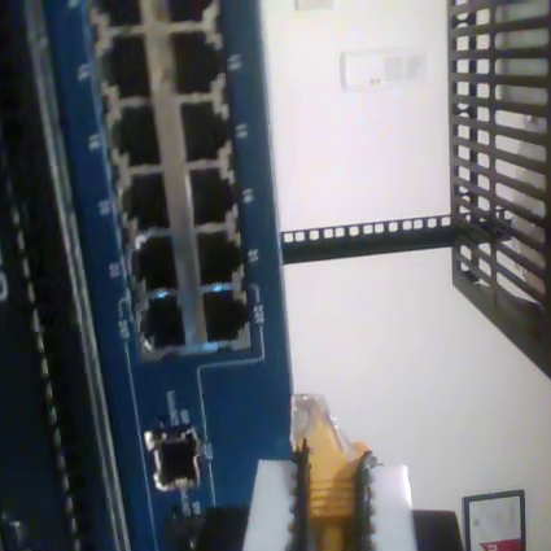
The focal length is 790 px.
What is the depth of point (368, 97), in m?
2.474
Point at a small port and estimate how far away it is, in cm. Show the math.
Position in the image: (210, 191)
Edge pixels: (209, 169), (215, 222)
Size in pixels = sqrt((215 - 209)**2 + (222 - 169)**2) = 53 px
Real size ~ 1.2 cm
Depth = focal length * real size / size in pixels = 790 * 1.2 / 53 = 17.9 cm
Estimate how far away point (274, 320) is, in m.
0.188
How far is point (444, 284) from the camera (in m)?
2.754
